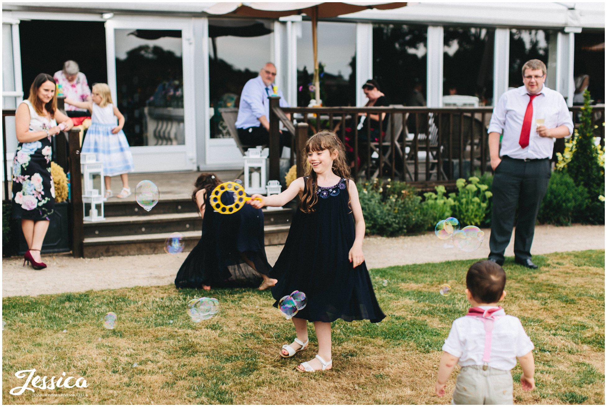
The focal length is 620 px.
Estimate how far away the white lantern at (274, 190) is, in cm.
784.0
